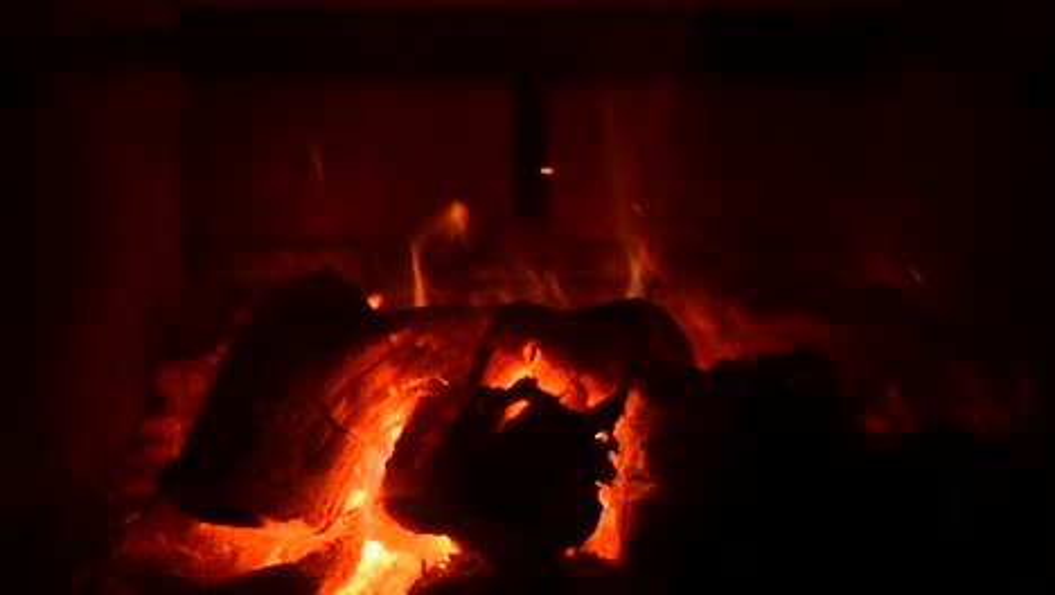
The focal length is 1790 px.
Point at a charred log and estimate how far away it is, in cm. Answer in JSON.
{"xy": [273, 409], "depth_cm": 85.8}
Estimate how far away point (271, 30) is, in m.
1.014
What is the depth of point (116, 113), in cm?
96.1
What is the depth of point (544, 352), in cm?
86.8
